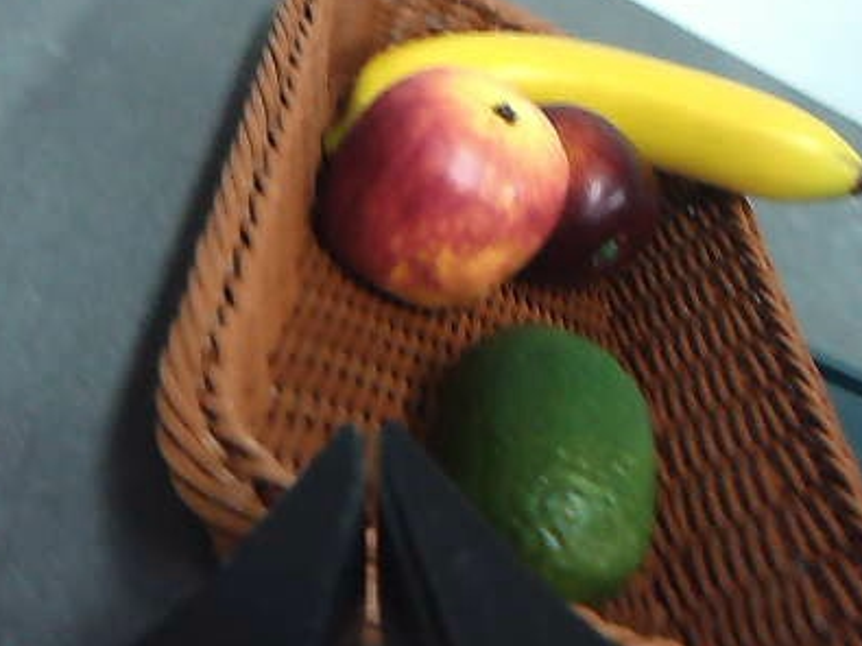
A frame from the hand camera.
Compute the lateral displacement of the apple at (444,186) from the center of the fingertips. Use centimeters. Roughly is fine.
Right 2 centimeters

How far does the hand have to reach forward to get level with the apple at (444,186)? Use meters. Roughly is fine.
About 0.16 meters

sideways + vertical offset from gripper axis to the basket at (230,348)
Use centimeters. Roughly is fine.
Left 3 centimeters; down 2 centimeters

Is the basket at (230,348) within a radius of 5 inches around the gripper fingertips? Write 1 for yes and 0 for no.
1

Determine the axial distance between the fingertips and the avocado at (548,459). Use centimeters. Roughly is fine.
About 9 centimeters

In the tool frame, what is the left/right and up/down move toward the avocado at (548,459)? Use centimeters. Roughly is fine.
Right 4 centimeters; down 6 centimeters

